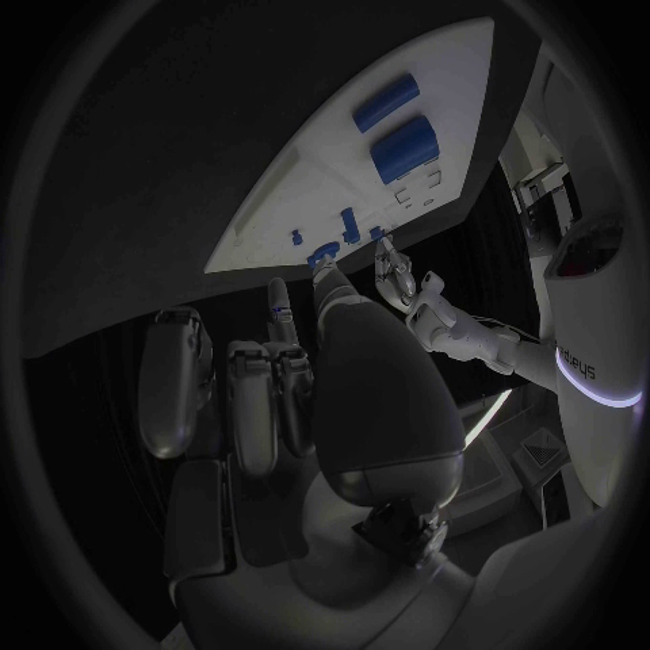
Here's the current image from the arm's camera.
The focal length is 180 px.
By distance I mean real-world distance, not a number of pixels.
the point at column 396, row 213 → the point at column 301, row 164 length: 26.0 centimeters.
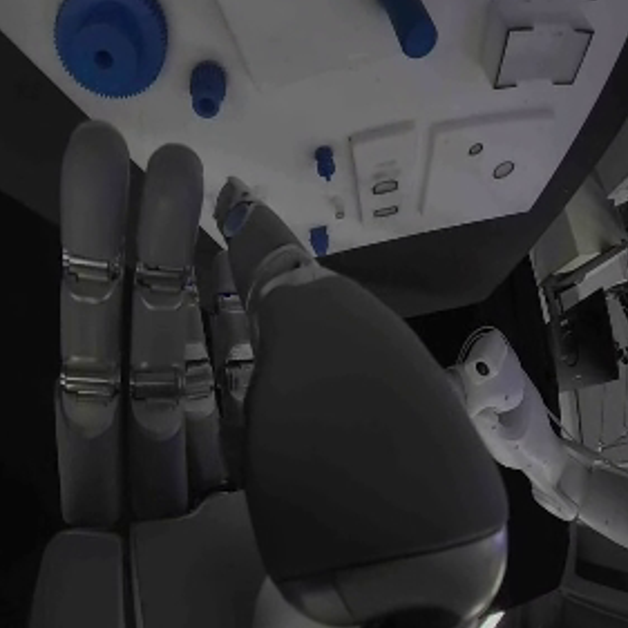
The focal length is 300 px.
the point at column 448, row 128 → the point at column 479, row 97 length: 3.2 centimeters.
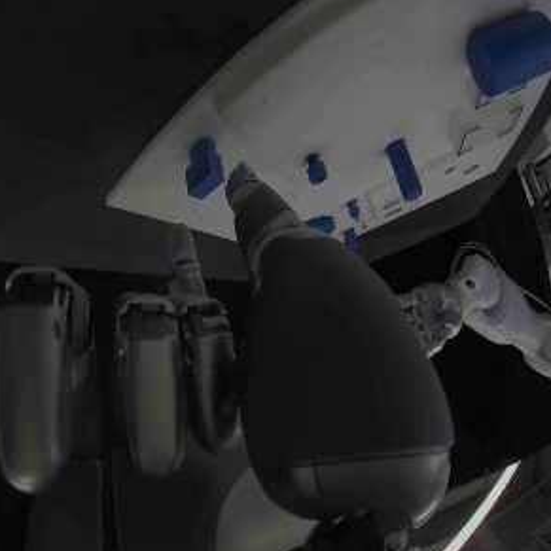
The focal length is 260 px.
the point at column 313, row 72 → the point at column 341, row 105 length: 3.2 centimeters.
